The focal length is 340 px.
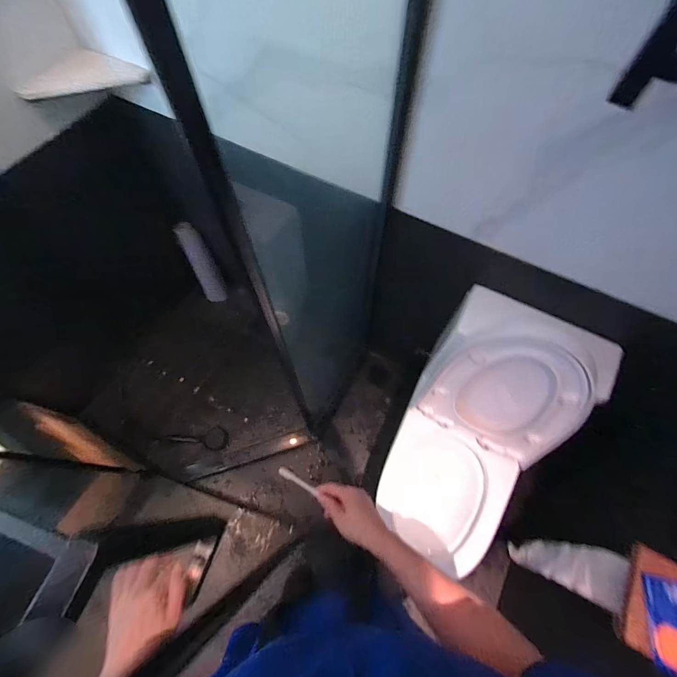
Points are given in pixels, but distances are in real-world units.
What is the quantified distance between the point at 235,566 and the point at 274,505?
0.246 m

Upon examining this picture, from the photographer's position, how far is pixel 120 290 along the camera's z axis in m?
1.422

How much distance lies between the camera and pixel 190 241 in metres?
1.501

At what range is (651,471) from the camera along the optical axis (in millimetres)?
867

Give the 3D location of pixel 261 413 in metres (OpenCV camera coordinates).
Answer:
(-0.363, 0.355, 1.597)

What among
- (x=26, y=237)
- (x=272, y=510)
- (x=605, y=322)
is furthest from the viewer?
(x=272, y=510)

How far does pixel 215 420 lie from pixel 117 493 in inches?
18.96

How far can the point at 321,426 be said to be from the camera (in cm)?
159.1

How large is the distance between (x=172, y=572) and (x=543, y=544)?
3.360 feet

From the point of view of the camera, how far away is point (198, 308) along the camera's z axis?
163.8 centimetres

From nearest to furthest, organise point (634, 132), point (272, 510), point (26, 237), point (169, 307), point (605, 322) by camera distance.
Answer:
point (634, 132) → point (605, 322) → point (26, 237) → point (272, 510) → point (169, 307)

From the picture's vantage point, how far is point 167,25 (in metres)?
0.207

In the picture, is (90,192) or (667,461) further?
(90,192)

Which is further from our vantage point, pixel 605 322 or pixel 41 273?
pixel 41 273

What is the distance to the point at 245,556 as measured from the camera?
4.314 feet

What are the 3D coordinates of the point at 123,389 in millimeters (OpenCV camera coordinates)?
(-939, 224, 1479)

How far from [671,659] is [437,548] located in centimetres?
51.0

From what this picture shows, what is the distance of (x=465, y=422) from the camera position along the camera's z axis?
1.035 m

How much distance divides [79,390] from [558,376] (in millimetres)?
1666

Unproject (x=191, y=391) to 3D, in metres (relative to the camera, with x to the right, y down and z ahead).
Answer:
(-0.700, 0.251, 1.613)

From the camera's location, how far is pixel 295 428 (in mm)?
1576

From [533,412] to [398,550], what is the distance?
0.589 meters
